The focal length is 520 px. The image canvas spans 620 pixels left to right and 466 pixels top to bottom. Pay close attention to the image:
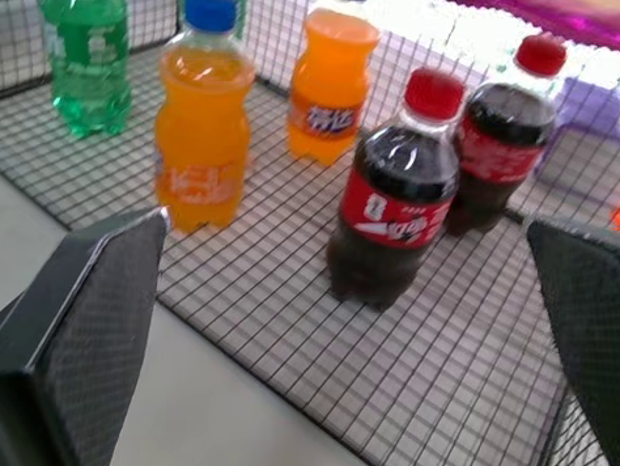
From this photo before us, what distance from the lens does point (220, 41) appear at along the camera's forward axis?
288 mm

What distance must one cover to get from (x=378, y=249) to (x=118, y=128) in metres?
0.251

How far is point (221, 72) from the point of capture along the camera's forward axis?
288 millimetres

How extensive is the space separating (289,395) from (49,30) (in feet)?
0.981

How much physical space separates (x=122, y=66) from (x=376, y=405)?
1.012ft

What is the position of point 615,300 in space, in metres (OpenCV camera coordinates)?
(0.044, 0.010, 0.076)

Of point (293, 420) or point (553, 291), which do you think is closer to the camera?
point (553, 291)

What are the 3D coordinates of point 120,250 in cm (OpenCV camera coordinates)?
(-2.8, 0.3, 7.7)

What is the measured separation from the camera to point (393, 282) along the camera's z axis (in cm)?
34.1

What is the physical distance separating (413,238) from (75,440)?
0.909 ft

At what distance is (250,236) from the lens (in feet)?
1.242

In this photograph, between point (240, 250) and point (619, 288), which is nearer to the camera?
point (619, 288)

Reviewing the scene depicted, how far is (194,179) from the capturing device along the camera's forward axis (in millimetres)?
324

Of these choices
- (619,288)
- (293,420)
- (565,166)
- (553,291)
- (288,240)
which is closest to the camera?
(619,288)

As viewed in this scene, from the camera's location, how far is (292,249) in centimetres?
37.6

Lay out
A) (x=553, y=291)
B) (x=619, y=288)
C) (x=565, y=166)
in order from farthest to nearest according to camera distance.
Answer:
(x=565, y=166) → (x=553, y=291) → (x=619, y=288)

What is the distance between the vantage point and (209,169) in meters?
0.319

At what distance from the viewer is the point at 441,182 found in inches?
11.93

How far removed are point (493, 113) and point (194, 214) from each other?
0.714 ft

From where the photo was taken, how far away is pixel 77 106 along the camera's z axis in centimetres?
40.0

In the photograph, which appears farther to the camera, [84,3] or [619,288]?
[84,3]

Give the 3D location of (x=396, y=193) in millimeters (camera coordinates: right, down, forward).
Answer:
(50, -23, 299)

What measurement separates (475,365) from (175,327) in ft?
0.620
